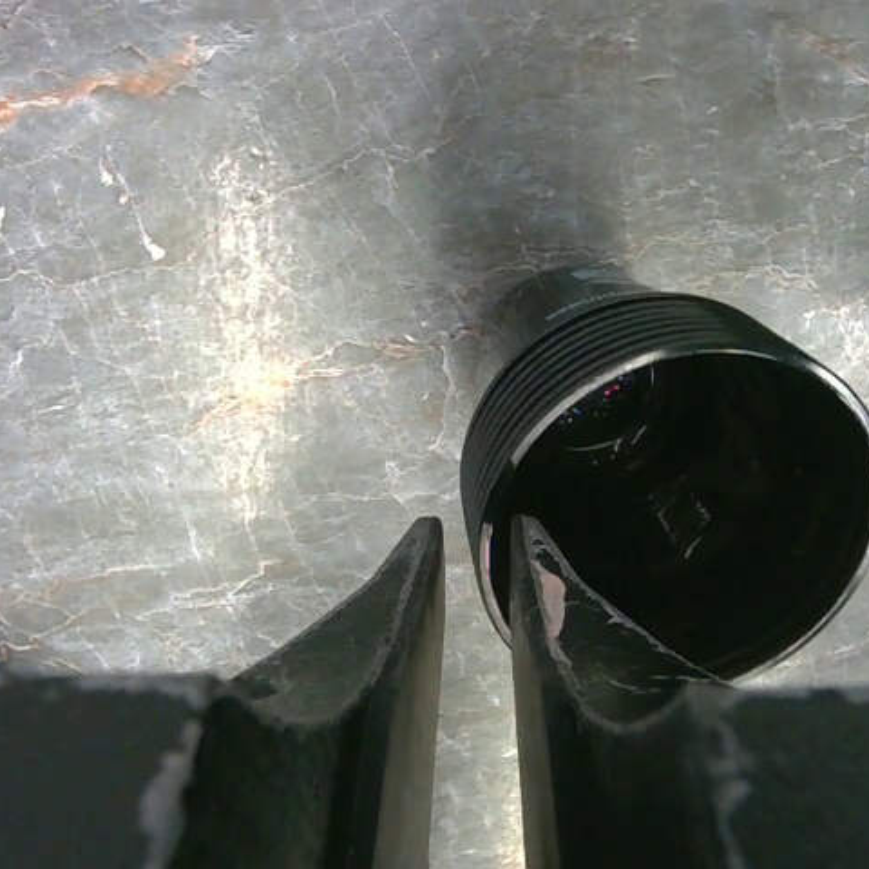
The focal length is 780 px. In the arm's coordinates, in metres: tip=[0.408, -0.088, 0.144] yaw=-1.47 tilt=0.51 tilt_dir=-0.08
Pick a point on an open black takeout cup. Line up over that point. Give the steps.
Open black takeout cup: at (674, 462)
Going straight down, the gripper lands at: (438, 350)
Error right in the picture ≈ 0.065 m
Error up in the picture ≈ -0.018 m
Picture right, in the arm's axes = (cos(yaw), sin(yaw)) = (cos(-1.47), sin(-1.47)) = (0.101, -0.995)
Picture up, in the arm's axes = (-sin(yaw), cos(yaw)) = (0.995, 0.101)
Move = error right × picture right + error up × picture up = 0.065 × (0.101, -0.995) + (-0.018) × (0.995, 0.101) = (-0.011, -0.066) m
Goal = tip + move = (0.408, -0.088) + (-0.011, -0.066) = (0.397, -0.154) m
Distance to move = √((-0.011)² + (-0.066)²) = 0.067 m
Already lined up (within 0.02 m)? 0.067 ≥ 0.02, so no
